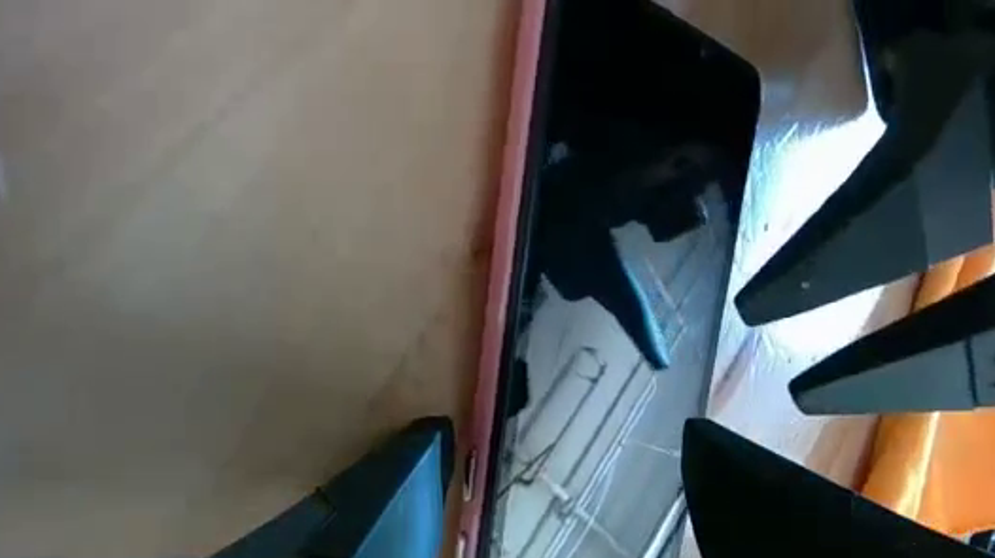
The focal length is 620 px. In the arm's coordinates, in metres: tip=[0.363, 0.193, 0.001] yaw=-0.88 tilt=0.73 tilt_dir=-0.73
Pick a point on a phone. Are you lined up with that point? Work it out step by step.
Phone: at (613, 341)
Where the gripper would land, going straight down: (538, 428)
Gap right in the picture ≈ 0.021 m
Gap up in the picture ≈ 0.013 m
Picture right, in the arm's axes = (cos(yaw), sin(yaw)) = (cos(-0.88), sin(-0.88)) = (0.637, -0.771)
Picture up, in the arm's axes = (-sin(yaw), cos(yaw)) = (0.771, 0.637)
Move = gap right · picture right + gap up · picture up = 0.021 · (0.637, -0.771) + 0.013 · (0.771, 0.637) = (0.023, -0.008) m
Target = tip + move = (0.363, 0.193) + (0.023, -0.008) = (0.386, 0.185) m
Distance to move = √(0.023² + (-0.008)²) = 0.024 m
Lined up (within 0.02 m)? 0.024 ≥ 0.02, so no
